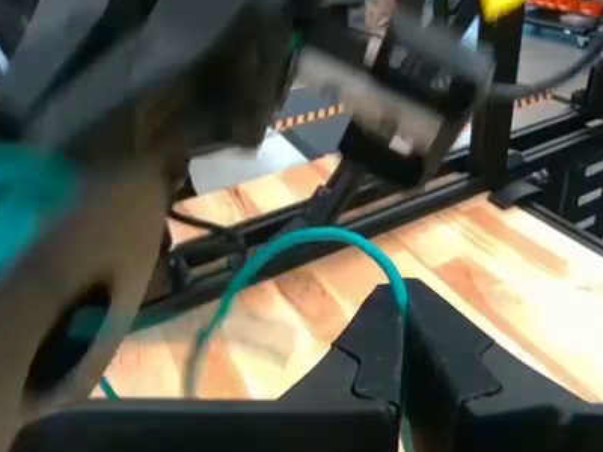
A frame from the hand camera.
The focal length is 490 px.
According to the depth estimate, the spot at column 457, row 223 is 0.479 m from the camera.
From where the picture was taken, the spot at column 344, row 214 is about 0.494 m away.
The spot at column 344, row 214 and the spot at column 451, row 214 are 0.111 m apart.
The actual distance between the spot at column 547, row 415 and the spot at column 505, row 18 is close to 0.461 m.
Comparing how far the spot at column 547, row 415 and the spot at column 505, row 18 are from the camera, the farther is the spot at column 505, row 18.
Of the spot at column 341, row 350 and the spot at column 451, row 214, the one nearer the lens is the spot at column 341, row 350.
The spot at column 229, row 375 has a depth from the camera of 0.362 m.
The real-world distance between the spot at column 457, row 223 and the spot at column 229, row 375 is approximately 0.263 m.
